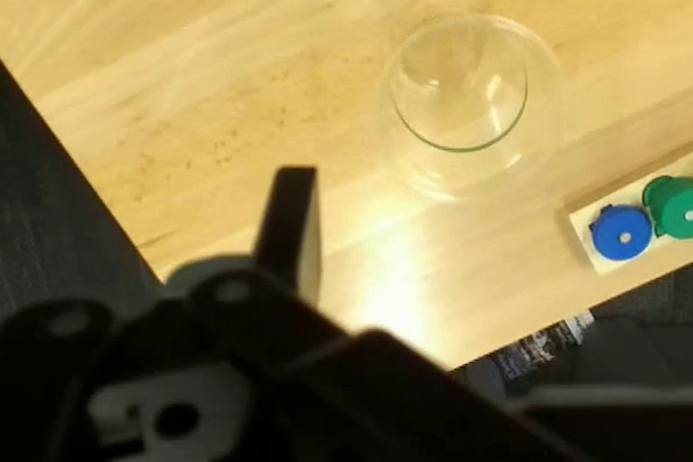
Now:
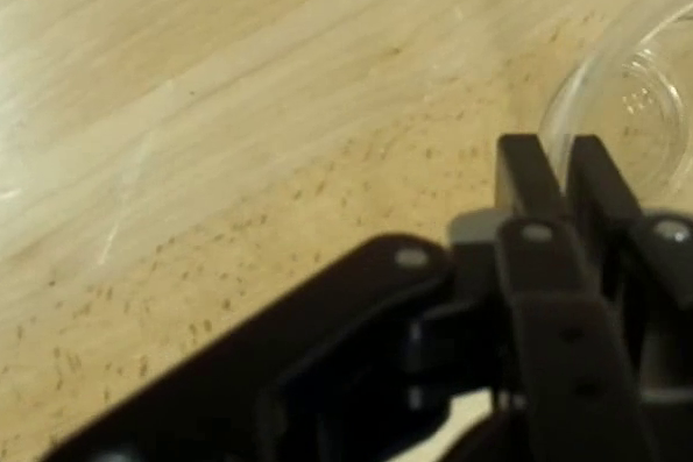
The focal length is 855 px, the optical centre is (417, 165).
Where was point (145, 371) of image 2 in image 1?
[189, 166]
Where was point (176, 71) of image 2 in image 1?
[209, 10]
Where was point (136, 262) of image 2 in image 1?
[187, 109]
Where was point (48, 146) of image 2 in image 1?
[138, 46]
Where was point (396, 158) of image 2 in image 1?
[327, 62]
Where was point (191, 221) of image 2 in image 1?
[217, 90]
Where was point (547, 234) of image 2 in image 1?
on the gripper
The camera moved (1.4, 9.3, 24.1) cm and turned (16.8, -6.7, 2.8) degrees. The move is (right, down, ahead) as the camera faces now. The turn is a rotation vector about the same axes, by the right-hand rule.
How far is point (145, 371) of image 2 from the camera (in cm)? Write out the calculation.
Match in image 1: (189, 166)
Lens distortion: small
Corrected for the turn = (189, 166) rotated by (-16.8, 6.7, -2.8) degrees = (293, 430)
Parallax in x = 293 − 145 = 148 px
Pixels from centre = 293 − 417 = -124 px
Depth = (focal length × move right − pixels from centre × move ahead) / parallax = (855 × 1.4 − (-124) × 24.1) / 148 = (1197 − (-2988.4)) / 148 = 4185.4 / 148 = 28.3 cm
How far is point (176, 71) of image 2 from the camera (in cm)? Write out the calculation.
Match in image 1: (209, 10)
Lens distortion: small
Corrected for the turn = (209, 10) rotated by (-16.8, 6.7, -2.8) degrees = (313, 271)
Parallax in y = 271 − 71 = 200 px
Pixels from centre = 271 − 165 = 106 px
Depth = (focal length × move down − pixels from centre × move ahead) / parallax = (855 × 9.3 − 106 × 24.1) / 200 = (7951.5 − 2554.6) / 200 = 5396.9 / 200 = 27.0 cm
